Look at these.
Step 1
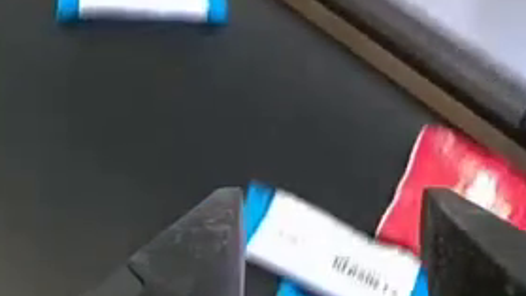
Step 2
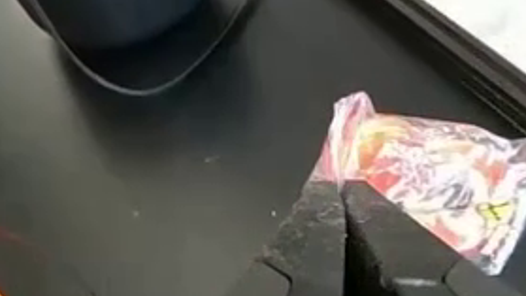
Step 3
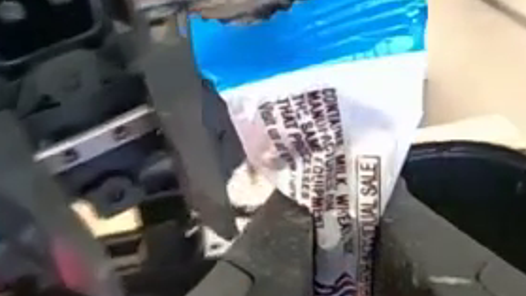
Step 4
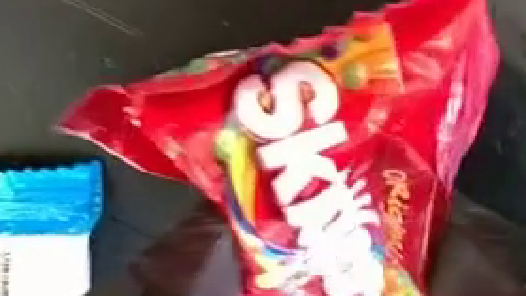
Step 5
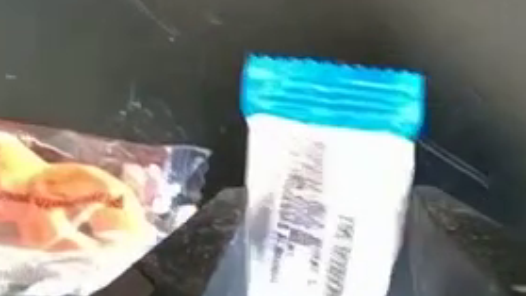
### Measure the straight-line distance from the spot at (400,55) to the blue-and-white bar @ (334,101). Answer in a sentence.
The actual distance between the spot at (400,55) and the blue-and-white bar @ (334,101) is close to 0.02 m.

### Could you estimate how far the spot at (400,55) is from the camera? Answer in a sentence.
Measured from the camera, the spot at (400,55) is 0.12 m away.

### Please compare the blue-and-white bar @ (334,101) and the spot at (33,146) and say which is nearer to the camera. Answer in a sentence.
Between the spot at (33,146) and the blue-and-white bar @ (334,101), the nearer to the camera turns out to be the blue-and-white bar @ (334,101).

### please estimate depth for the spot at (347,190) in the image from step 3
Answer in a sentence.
The picture puts the spot at (347,190) in the image from step 3 at a depth of 0.09 m.

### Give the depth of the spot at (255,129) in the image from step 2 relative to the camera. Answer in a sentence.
From the lens, the spot at (255,129) in the image from step 2 is about 0.39 m away.

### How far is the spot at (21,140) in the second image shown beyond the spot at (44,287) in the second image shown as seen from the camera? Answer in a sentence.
Taking the spot at (44,287) in the second image shown as the reference, the spot at (21,140) in the second image shown is farther away by 0.07 m.

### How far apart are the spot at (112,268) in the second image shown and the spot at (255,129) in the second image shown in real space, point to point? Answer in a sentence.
Measured in 3D, the distance from the spot at (112,268) in the second image shown to the spot at (255,129) in the second image shown is 0.12 m.

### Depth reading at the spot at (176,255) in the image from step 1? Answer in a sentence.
In camera coordinates, the spot at (176,255) in the image from step 1 has a depth of 0.08 m.

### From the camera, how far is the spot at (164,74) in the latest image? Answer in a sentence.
The spot at (164,74) in the latest image sits 0.12 m from the camera.

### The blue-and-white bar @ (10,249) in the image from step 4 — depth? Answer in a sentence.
Measured from the camera, the blue-and-white bar @ (10,249) in the image from step 4 is 0.12 m away.

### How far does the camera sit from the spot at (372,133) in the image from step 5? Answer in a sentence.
The camera sees the spot at (372,133) in the image from step 5 at a depth of 0.10 m.

